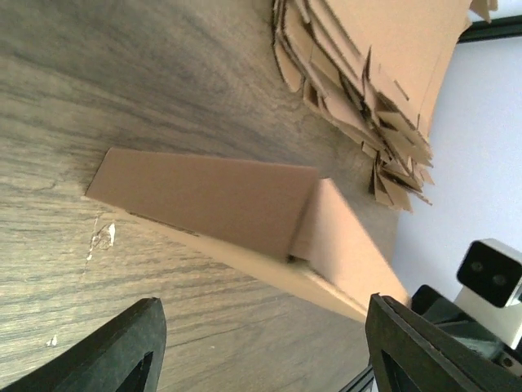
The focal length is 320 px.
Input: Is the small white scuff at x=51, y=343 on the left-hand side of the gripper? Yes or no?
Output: Yes
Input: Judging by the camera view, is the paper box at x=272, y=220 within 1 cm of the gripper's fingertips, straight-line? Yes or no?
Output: No
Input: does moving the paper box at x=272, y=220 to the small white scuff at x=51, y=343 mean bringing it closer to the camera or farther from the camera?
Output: Farther
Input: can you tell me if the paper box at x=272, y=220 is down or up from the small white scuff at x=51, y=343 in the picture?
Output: Up
